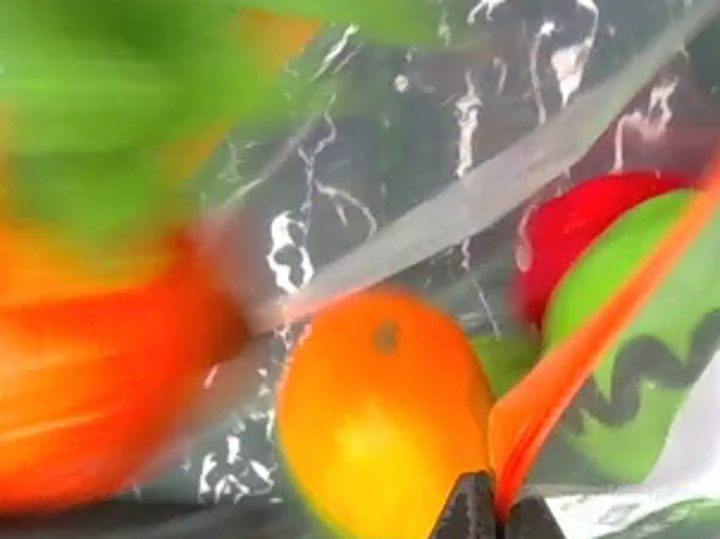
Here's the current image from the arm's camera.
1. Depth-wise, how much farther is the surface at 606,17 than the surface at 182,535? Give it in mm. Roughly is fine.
252
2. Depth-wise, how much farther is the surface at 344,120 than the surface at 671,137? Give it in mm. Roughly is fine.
86
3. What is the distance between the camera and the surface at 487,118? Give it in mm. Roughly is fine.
407
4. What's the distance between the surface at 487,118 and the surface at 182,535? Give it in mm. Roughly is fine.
307
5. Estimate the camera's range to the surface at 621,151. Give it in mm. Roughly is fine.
373
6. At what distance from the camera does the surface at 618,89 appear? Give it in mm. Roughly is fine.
375
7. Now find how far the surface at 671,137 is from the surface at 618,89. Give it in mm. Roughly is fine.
30
